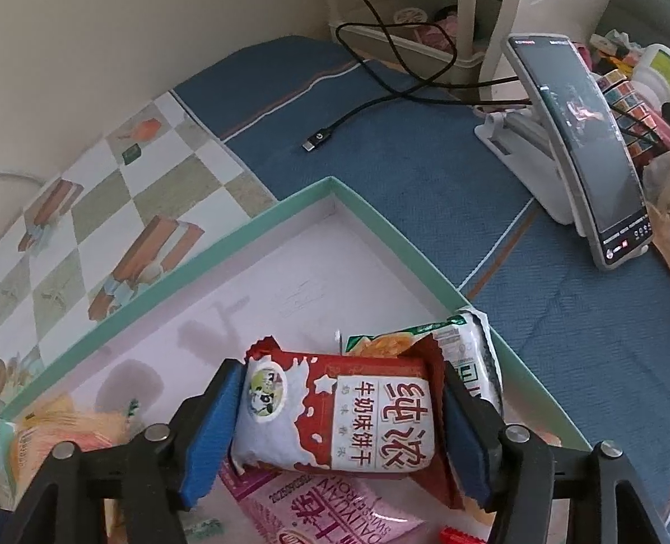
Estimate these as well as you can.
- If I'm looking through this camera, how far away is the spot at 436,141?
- It's roughly 25 centimetres from the lens.
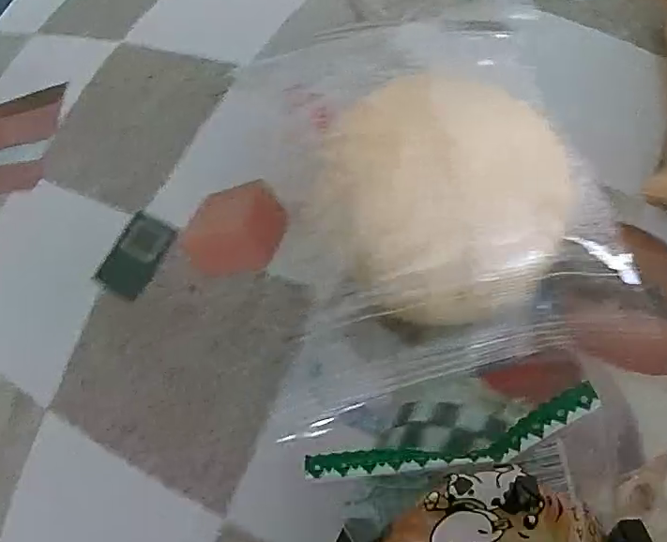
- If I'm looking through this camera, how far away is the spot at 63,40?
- It's roughly 20 centimetres from the lens.
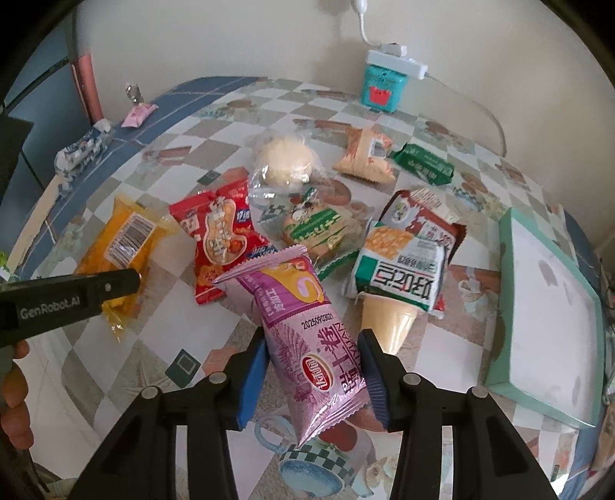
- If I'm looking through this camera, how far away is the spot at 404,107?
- It's roughly 40 centimetres from the lens.
